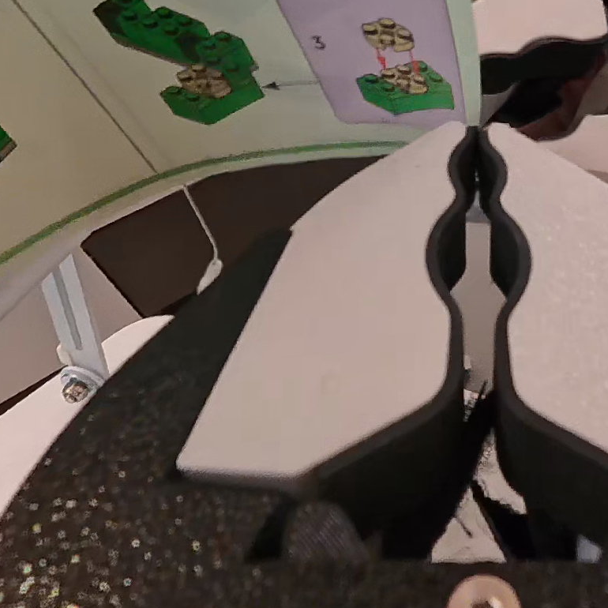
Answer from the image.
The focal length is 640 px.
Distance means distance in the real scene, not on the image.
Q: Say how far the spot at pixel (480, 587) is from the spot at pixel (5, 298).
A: Roughly 179 millimetres
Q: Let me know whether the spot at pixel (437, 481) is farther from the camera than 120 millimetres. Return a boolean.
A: False
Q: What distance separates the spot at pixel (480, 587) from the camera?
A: Roughly 55 millimetres
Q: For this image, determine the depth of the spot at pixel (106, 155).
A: Roughly 180 millimetres
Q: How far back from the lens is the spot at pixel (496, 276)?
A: Roughly 105 millimetres
